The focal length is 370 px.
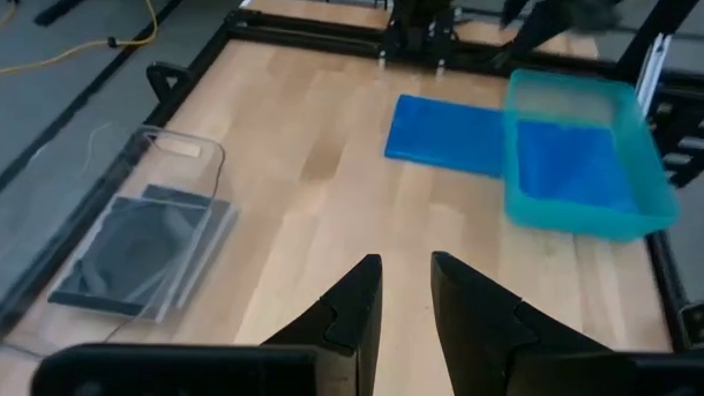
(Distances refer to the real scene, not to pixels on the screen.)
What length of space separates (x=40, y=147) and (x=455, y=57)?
2.103 m

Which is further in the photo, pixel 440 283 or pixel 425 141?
pixel 425 141

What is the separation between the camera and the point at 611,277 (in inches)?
17.83

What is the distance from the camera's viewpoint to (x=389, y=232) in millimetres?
491

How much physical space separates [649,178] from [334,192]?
41.3cm

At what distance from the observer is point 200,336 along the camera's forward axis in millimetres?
412

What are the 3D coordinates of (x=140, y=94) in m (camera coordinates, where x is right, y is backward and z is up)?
(-1.186, -2.113, 0.582)

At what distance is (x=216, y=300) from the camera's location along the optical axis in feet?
1.431

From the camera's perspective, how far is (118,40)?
95.26 inches

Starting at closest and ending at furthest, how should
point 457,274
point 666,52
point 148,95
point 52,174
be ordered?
point 457,274 → point 666,52 → point 52,174 → point 148,95

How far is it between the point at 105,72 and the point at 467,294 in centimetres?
269.4

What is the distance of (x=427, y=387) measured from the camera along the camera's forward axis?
381 mm

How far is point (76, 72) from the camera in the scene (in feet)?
7.338

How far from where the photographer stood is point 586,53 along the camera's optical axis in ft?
2.373

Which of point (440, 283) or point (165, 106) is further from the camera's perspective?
point (165, 106)

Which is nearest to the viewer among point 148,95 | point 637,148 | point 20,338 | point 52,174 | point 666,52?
point 20,338

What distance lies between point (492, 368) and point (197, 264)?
436 millimetres

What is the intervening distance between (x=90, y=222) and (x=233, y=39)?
0.453 metres

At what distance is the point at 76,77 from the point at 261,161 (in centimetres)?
229.5

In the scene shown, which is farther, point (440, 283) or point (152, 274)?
point (152, 274)

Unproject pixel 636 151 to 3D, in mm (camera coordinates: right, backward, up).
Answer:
(397, -508, 64)

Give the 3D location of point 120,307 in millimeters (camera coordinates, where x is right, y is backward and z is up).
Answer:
(-248, -401, -118)

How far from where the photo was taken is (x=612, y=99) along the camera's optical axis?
1.913ft
